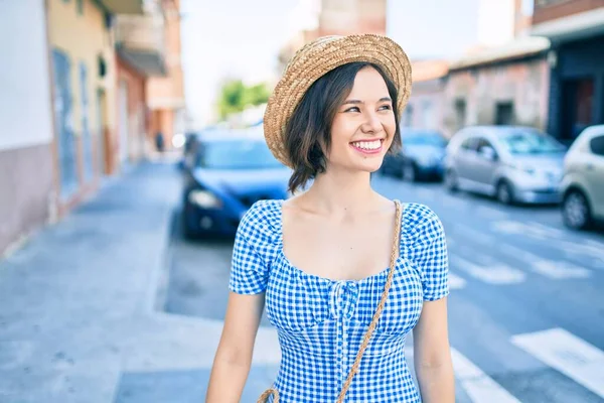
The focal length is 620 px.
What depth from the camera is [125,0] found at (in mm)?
15406

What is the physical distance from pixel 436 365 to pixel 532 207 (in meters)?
11.8

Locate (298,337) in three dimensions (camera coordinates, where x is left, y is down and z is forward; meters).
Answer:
(0.01, 0.38, 1.75)

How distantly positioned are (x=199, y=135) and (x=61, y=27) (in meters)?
3.19

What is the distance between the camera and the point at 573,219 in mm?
10172

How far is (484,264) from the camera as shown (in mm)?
7723

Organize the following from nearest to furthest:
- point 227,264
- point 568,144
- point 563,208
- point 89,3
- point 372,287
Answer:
point 372,287 → point 227,264 → point 563,208 → point 89,3 → point 568,144

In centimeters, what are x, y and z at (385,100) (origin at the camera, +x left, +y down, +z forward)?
(-24, -30, 184)

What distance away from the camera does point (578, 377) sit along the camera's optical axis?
4.32m

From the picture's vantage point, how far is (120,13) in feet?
59.5

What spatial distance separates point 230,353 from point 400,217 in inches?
25.2

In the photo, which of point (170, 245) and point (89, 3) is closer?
point (170, 245)

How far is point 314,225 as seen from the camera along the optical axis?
1.92 m

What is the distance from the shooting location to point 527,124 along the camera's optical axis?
20.2 m

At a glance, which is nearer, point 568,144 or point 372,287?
point 372,287

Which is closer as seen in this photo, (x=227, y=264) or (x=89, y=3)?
(x=227, y=264)

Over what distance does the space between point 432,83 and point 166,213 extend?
62.9ft

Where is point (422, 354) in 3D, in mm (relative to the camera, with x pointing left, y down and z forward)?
(-353, 447, 1830)

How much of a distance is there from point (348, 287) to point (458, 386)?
9.01ft

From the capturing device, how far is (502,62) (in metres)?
21.5

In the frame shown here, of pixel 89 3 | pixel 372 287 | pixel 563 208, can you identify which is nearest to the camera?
pixel 372 287

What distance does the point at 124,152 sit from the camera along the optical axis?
79.5 feet

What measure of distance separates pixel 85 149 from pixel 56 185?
12.5 ft
